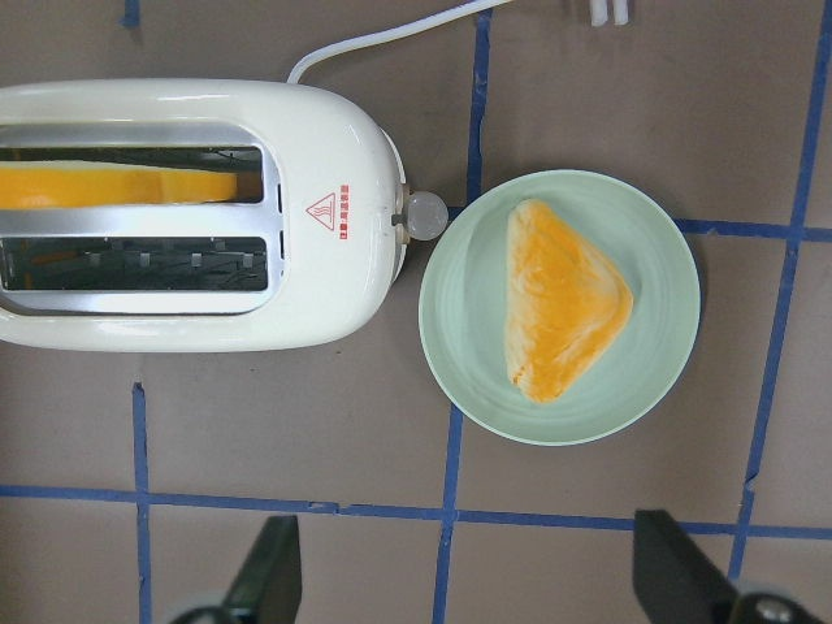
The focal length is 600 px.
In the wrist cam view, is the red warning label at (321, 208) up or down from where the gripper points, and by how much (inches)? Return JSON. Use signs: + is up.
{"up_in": 3.6}
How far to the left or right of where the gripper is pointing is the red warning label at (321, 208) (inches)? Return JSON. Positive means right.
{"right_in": -2.2}
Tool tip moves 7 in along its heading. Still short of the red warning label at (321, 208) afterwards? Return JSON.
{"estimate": false}
